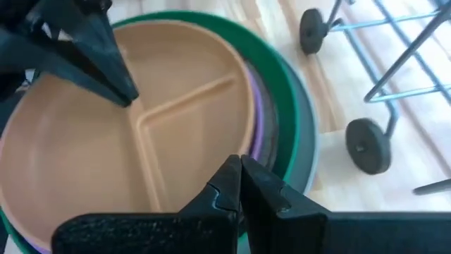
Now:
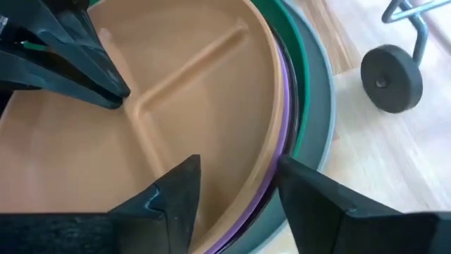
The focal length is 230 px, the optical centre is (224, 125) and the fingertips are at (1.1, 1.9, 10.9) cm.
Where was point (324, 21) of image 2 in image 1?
[321, 87]
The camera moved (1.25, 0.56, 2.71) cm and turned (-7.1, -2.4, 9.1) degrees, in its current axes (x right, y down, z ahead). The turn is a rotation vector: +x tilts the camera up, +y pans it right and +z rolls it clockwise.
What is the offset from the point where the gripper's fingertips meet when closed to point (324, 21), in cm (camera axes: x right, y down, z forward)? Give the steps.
Match in image 1: (321, 87)
Lens distortion: small, but the shift is too small to rely on once the turn is undone
Depth by eye: about 19.3 cm
Right of the camera = (x - centre x) * depth / focal length = (324 - 224) * 19.3 / 230 = 8.4 cm
Down from the camera = (y - centre y) * depth / focal length = (21 - 125) * 19.3 / 230 = -8.7 cm
Offset = (right, down, depth) - fingertips = (8.4, -8.7, 19.3) - (1.1, 1.9, 10.9) = (7.3, -10.6, 8.4) cm
If I closed now, would that point be between the fingertips? no
